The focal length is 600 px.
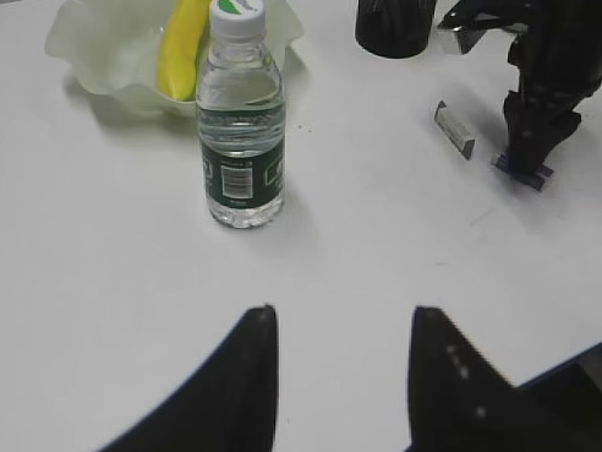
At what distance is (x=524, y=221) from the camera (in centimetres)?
46.9

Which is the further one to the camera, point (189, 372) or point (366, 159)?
point (366, 159)

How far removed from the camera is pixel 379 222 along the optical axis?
1.518 ft

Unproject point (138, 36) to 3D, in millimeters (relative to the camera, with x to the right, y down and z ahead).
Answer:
(-158, -186, 588)

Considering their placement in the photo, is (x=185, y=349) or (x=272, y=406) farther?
(x=185, y=349)

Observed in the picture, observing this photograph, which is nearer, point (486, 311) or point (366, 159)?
point (486, 311)

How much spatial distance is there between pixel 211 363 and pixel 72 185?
414 mm

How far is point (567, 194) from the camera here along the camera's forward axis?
48.9cm

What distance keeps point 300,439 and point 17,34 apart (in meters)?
0.475

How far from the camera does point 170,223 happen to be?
0.454m

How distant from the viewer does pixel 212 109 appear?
1.219 ft

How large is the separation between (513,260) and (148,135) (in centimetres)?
31.1

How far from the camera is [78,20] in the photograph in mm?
540

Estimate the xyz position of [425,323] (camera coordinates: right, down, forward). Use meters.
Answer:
(0.022, 0.017, 0.108)

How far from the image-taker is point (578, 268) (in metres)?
0.441

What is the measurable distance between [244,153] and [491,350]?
0.679 feet

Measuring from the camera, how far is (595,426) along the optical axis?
1.054m

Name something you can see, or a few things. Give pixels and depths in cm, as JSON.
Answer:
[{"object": "plate", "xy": [98, 41], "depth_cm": 55.4}, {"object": "bottle", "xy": [241, 119], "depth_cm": 37.3}, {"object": "banana", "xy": [189, 15], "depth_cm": 54.7}]
